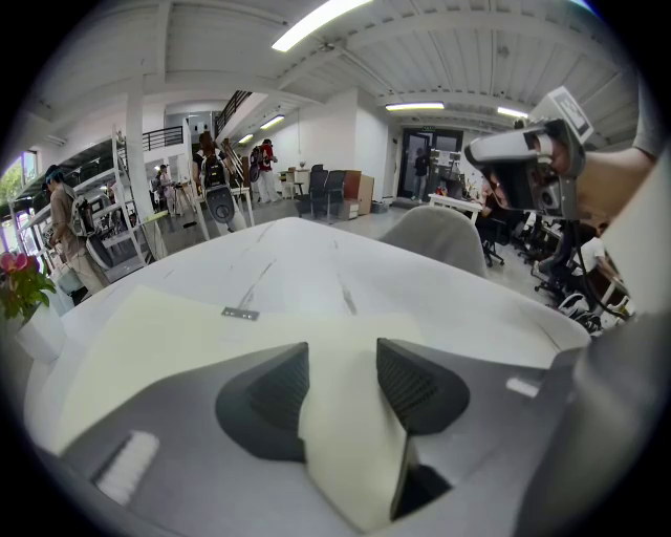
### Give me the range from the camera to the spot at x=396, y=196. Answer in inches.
around 203.1 inches

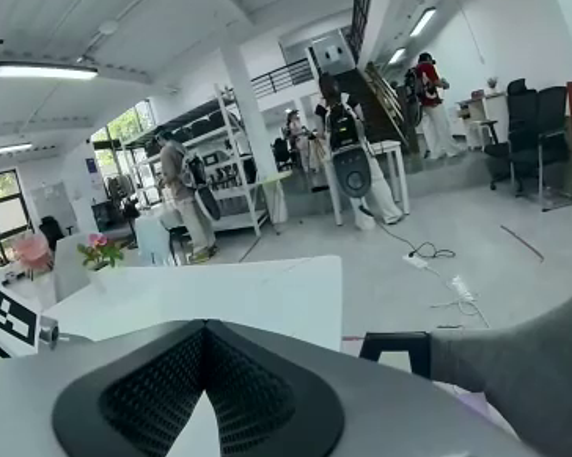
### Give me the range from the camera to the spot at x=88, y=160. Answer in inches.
around 148.7 inches

